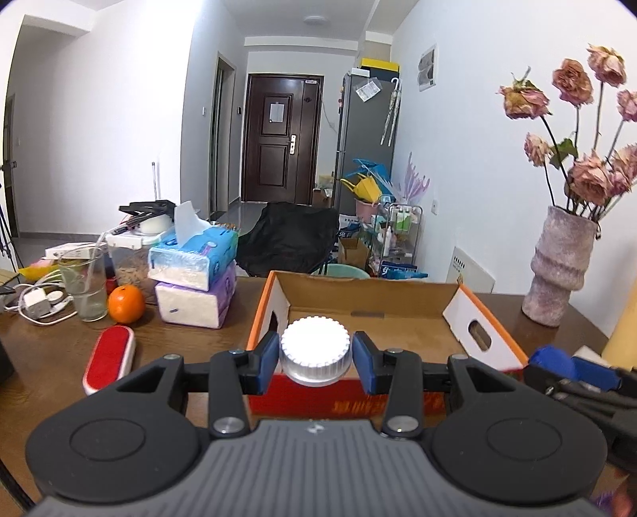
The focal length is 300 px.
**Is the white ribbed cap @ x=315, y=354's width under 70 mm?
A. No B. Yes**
B

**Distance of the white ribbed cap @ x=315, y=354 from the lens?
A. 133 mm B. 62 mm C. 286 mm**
A

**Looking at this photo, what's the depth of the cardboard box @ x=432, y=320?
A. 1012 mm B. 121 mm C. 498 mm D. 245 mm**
C

